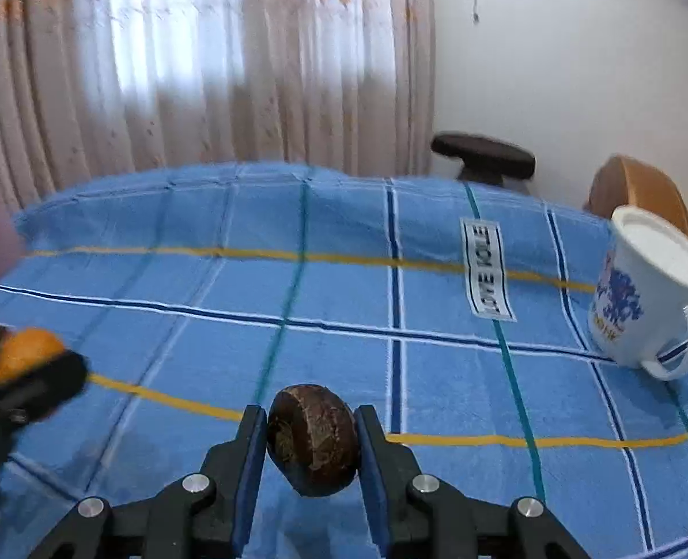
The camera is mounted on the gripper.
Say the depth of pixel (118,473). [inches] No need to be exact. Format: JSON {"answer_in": 5}
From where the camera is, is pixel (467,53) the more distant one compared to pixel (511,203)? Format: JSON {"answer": true}
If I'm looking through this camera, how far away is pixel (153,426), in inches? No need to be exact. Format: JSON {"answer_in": 6}
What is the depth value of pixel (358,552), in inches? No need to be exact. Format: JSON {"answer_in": 5}
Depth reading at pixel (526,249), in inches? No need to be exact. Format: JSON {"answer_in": 11}
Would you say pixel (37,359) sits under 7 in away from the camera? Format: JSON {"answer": true}
